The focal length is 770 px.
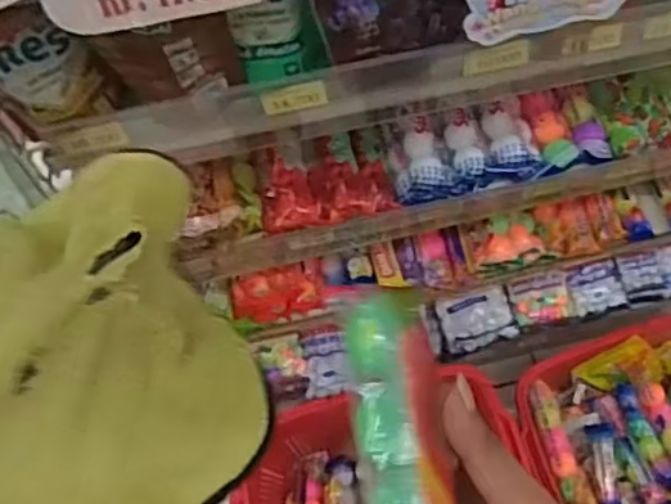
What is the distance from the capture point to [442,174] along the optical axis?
82.0 centimetres

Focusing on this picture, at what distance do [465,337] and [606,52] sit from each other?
2.115ft

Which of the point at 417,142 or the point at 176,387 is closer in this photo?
the point at 176,387

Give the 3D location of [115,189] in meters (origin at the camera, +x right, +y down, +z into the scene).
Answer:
(-0.096, -0.028, 0.357)

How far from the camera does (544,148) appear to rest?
0.852m

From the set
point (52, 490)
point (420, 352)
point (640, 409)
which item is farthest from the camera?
point (640, 409)

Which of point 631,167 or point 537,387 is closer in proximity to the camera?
point 631,167

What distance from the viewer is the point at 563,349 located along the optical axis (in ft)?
4.120

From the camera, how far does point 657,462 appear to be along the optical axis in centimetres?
112.6

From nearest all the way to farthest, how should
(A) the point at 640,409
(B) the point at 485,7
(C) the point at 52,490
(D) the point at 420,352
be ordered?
(C) the point at 52,490
(D) the point at 420,352
(B) the point at 485,7
(A) the point at 640,409

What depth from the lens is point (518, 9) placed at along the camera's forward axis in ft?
1.531

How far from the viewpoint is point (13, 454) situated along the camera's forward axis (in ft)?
0.959

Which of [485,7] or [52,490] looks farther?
[485,7]

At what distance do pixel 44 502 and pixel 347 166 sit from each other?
23.19 inches

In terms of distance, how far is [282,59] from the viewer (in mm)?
631

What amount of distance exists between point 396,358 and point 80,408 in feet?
0.416

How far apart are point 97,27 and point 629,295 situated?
3.324ft

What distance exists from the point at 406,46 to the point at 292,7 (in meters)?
0.097

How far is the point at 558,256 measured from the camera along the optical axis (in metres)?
1.056

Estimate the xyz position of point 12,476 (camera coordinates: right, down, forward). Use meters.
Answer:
(-0.114, 0.080, 0.294)

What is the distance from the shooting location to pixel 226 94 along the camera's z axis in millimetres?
641

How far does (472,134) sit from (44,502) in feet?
2.074

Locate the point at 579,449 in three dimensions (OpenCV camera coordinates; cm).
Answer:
(37.5, 30.4, 116.0)
